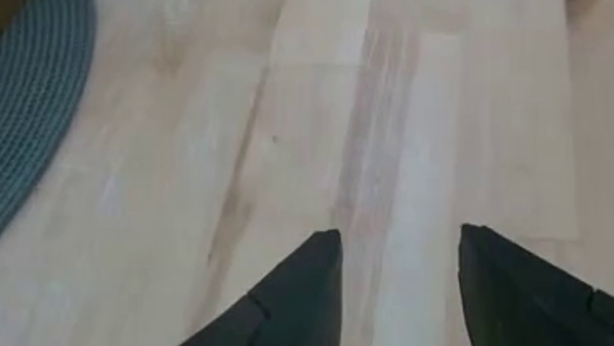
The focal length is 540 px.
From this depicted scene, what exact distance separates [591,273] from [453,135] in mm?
76

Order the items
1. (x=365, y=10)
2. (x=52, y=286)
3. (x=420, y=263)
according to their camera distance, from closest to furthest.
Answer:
1. (x=420, y=263)
2. (x=52, y=286)
3. (x=365, y=10)

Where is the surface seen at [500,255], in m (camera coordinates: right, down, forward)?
(0.032, 0.014, 0.089)

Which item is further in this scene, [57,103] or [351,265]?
[57,103]

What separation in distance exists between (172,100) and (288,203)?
87mm

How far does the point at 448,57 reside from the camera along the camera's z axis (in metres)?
0.24

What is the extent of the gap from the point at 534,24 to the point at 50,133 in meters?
0.24

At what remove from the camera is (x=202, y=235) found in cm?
23.0

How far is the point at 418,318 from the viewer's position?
194 millimetres

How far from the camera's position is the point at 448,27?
0.831 ft

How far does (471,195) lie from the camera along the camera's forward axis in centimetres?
21.1

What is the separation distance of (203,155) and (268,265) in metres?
0.06

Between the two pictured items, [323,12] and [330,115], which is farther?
[323,12]

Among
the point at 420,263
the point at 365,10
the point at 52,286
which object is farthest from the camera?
the point at 365,10

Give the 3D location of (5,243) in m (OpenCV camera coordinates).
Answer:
(-0.134, 0.031, 0.251)

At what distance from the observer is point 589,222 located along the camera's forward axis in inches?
7.68

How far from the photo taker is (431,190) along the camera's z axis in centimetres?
21.5

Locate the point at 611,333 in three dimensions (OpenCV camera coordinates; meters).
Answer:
(0.036, 0.019, 0.062)

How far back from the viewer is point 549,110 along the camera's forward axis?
0.22 m

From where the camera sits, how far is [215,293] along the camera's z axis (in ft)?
0.71

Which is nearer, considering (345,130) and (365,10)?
(345,130)

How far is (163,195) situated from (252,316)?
183 mm

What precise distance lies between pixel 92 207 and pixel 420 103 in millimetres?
154
